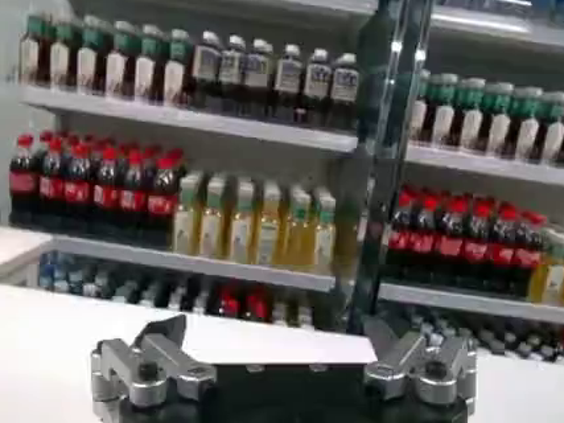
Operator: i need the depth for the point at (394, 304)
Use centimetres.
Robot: 135.3 centimetres
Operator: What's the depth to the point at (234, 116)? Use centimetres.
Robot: 110.5 centimetres
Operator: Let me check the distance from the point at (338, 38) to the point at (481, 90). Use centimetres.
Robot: 44.3 centimetres
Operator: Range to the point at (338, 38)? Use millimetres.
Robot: 1351 millimetres
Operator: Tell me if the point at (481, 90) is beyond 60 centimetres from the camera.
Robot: yes
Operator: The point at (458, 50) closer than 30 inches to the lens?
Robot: no
